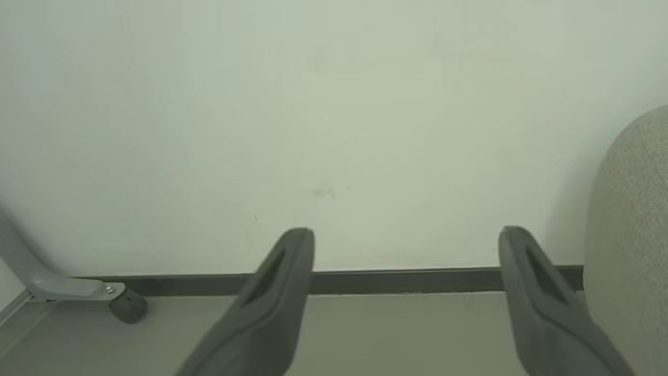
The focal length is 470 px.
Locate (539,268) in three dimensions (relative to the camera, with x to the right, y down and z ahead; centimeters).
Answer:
(4.2, 1.6, 8.9)

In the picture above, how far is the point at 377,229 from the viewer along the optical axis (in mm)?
704

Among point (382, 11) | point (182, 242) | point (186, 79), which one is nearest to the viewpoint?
point (382, 11)

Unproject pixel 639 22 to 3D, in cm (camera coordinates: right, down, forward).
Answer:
(31.4, -17.5, 44.5)

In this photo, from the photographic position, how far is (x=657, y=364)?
26.1cm

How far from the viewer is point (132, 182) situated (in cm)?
80.1

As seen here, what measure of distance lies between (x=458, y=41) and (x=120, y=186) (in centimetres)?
58.0

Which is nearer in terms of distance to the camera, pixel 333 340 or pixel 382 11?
pixel 382 11

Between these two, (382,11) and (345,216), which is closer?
(382,11)

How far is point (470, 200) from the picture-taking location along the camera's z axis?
2.059ft

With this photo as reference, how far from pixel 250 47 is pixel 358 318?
42.5cm

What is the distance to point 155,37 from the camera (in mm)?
648

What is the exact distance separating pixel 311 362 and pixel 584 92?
529 mm

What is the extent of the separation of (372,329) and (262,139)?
327 mm

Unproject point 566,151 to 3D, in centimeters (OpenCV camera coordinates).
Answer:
(28.7, -4.8, 54.5)

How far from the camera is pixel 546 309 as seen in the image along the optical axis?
0.08 m

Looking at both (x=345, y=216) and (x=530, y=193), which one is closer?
(x=530, y=193)

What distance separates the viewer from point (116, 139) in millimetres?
762

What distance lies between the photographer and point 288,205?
0.73 m

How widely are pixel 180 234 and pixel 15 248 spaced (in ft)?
1.05

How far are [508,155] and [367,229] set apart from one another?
0.24m

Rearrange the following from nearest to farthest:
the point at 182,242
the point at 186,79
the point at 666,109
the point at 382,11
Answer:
1. the point at 666,109
2. the point at 382,11
3. the point at 186,79
4. the point at 182,242

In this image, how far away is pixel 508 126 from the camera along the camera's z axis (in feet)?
1.81
